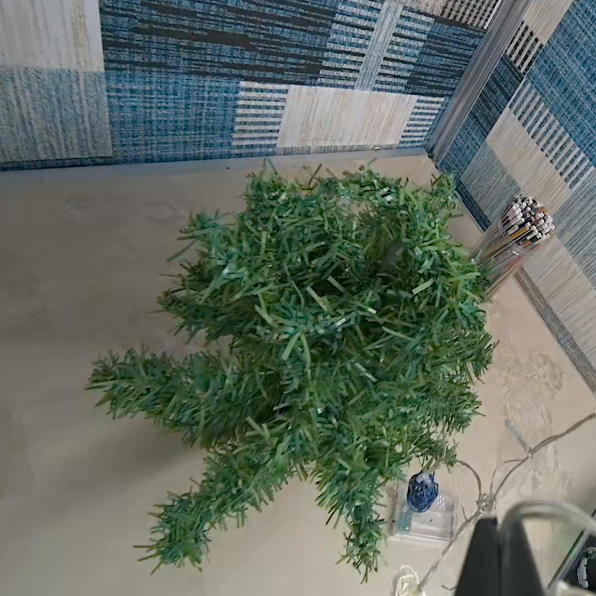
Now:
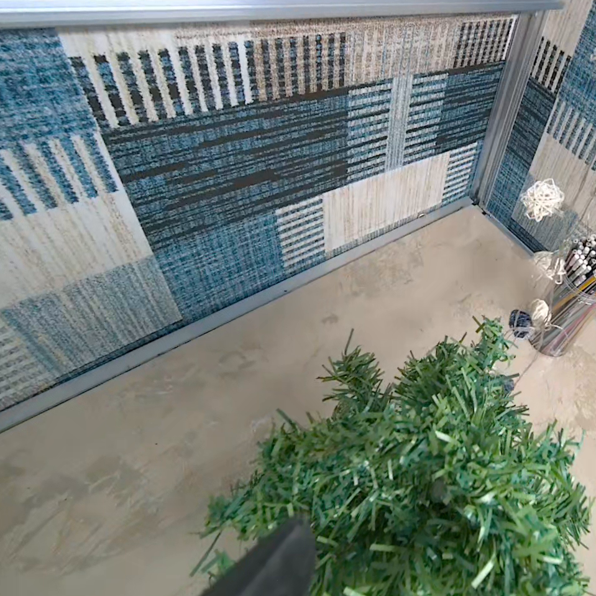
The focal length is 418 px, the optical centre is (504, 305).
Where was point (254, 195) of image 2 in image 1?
[224, 56]
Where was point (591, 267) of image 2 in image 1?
[525, 220]
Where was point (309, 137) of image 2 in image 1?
[294, 21]
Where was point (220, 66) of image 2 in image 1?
out of view
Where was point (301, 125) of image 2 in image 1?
[289, 6]
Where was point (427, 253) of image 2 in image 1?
hidden
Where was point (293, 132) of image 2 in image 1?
[280, 9]
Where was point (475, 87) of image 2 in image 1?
[454, 44]
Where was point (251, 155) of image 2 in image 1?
[233, 13]
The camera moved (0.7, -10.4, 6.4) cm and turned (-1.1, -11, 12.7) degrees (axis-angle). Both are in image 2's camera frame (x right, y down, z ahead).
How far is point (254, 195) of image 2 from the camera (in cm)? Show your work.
Match in image 1: (224, 56)
Lens distortion: small, but non-square pixels can throw off triangulation
Depth ≈ 52.2 cm
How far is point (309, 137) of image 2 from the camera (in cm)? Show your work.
Match in image 1: (294, 21)
Lens distortion: small, but non-square pixels can throw off triangulation
Depth ≈ 52.9 cm
